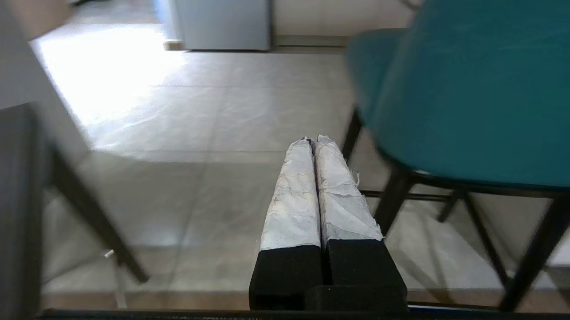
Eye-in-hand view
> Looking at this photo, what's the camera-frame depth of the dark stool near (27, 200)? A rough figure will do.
About 288 millimetres
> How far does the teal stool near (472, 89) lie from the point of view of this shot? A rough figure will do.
About 254 millimetres
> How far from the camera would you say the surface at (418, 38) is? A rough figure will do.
About 263 millimetres
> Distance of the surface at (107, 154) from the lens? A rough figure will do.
About 1187 millimetres
